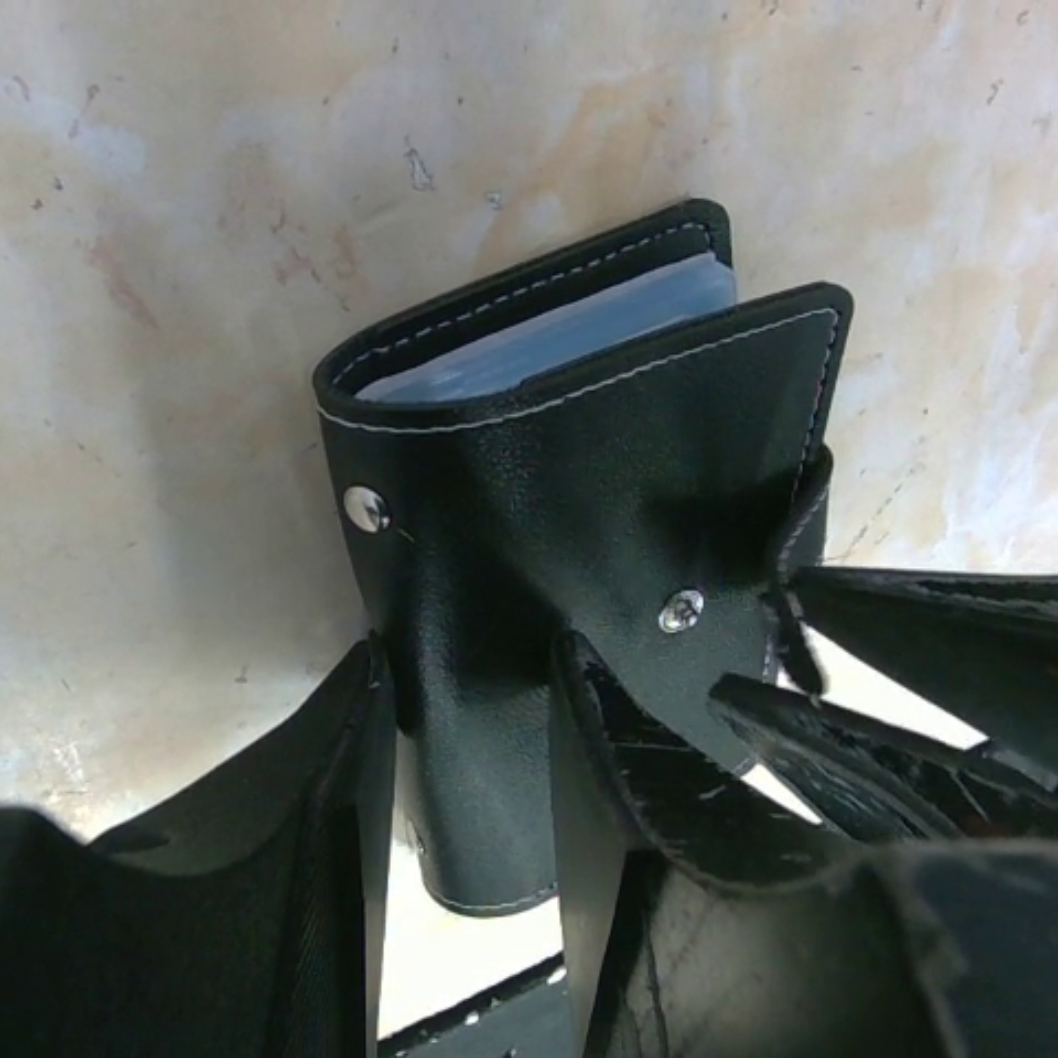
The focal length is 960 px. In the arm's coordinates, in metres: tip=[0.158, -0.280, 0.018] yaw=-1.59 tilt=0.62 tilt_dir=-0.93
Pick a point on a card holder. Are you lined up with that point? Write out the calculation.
Card holder: pixel (567, 474)
Spot straight below the gripper: (469, 652)
Offset right in the picture ≈ 0.009 m
Offset up in the picture ≈ 0.033 m
Picture right, in the arm's axes = (cos(yaw), sin(yaw)) = (cos(-1.59), sin(-1.59)) = (-0.019, -1.000)
Picture up, in the arm's axes = (-sin(yaw), cos(yaw)) = (1.000, -0.019)
Move = offset right × picture right + offset up × picture up = 0.009 × (-0.019, -1.000) + 0.033 × (1.000, -0.019) = (0.033, -0.010) m
Goal = tip + move = (0.158, -0.280) + (0.033, -0.010) = (0.191, -0.290) m
Length of the move = √(0.033² + (-0.010)²) = 0.034 m
Lined up (within 0.02 m)? 0.034 ≥ 0.02, so no
